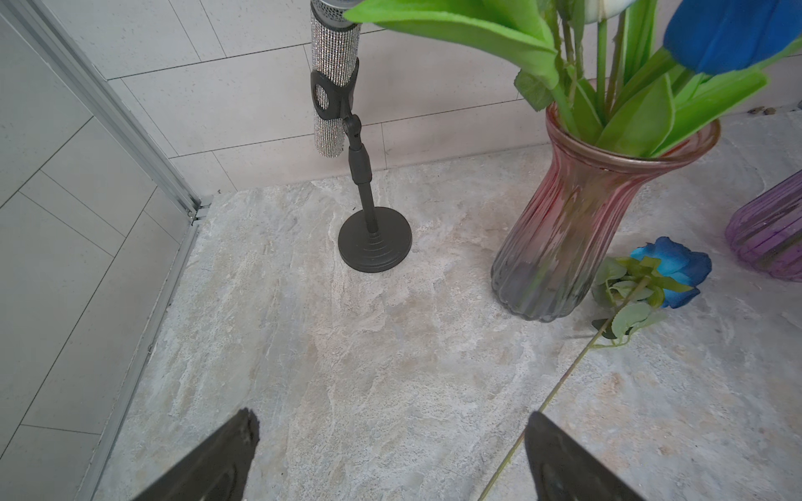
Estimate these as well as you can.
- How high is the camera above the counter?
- 33 centimetres.
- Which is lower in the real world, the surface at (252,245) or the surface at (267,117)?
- The surface at (252,245).
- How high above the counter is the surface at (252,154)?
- 5 centimetres.
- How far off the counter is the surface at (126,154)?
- 12 centimetres.
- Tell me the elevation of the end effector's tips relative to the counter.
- 23 centimetres.
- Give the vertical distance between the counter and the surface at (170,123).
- 12 centimetres.
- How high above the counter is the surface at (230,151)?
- 6 centimetres.
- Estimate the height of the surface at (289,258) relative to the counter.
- 0 centimetres.
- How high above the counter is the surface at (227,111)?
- 13 centimetres.
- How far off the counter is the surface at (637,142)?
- 21 centimetres.
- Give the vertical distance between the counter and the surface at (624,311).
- 3 centimetres.
